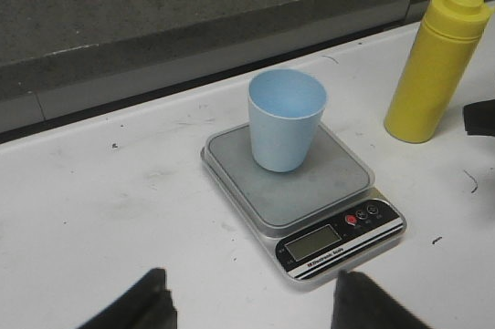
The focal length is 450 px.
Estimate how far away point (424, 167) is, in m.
0.540
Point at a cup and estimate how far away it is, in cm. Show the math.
Position in the image: (287, 97)
Edges: (287, 69), (287, 170)
Apparent size = 170 − 69 = 101 px
Physical size ≈ 9.9 cm
Distance from the camera = focal length × physical size ÷ apparent size = 450 × 9.9 ÷ 101 = 44.1 cm
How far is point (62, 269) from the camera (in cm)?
41.4
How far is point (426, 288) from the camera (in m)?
0.429
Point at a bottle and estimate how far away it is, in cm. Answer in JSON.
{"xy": [453, 25], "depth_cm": 44.2}
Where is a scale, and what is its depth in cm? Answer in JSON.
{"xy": [319, 216], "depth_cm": 44.2}
